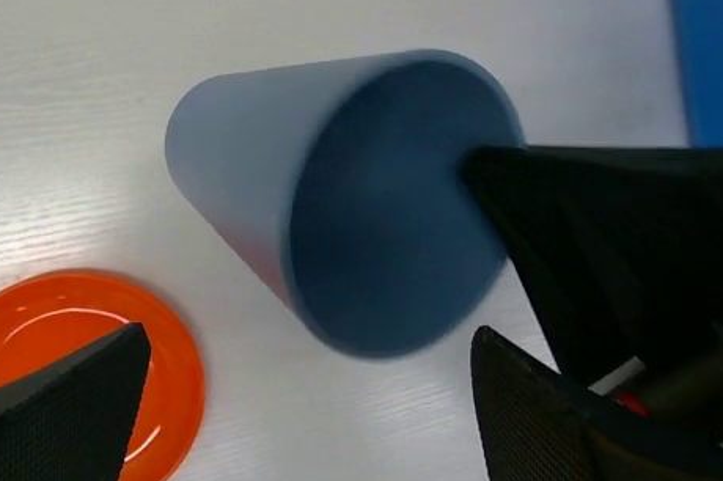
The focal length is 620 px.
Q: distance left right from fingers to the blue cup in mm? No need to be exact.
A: 2 mm right
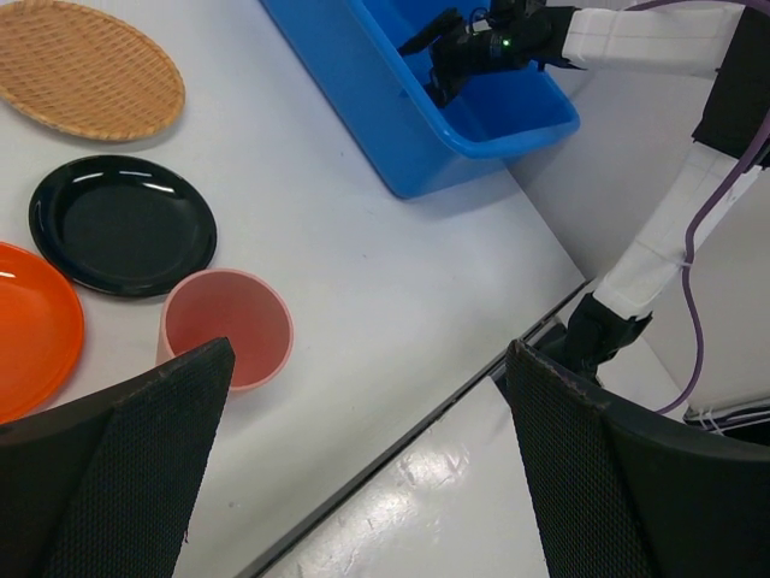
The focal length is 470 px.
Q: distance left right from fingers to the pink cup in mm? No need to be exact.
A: 112 mm left
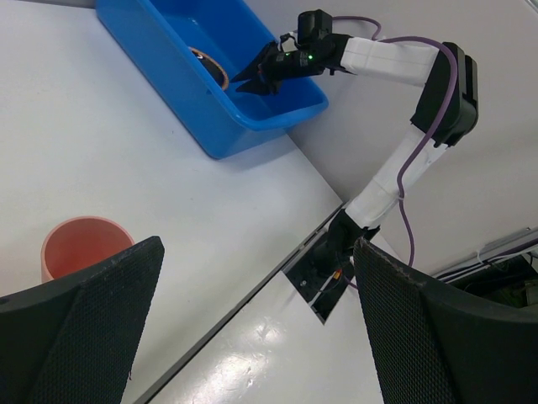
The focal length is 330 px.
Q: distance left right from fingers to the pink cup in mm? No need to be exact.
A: 205 mm left
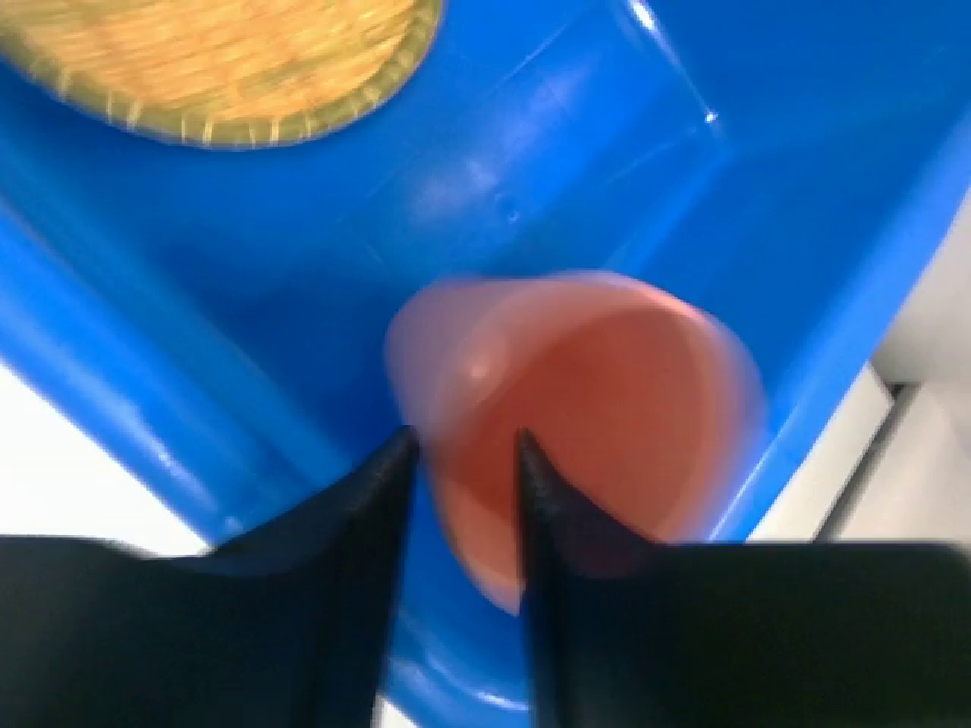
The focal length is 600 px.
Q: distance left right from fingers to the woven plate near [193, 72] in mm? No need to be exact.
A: 105 mm left
